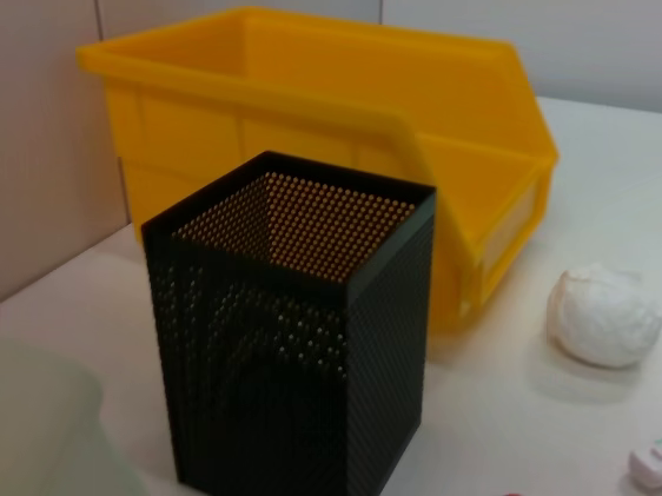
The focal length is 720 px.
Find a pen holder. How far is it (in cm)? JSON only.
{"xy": [289, 269], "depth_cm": 20.0}
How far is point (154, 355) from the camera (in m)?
0.337
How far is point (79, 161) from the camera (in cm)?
40.0
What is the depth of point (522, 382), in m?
0.327
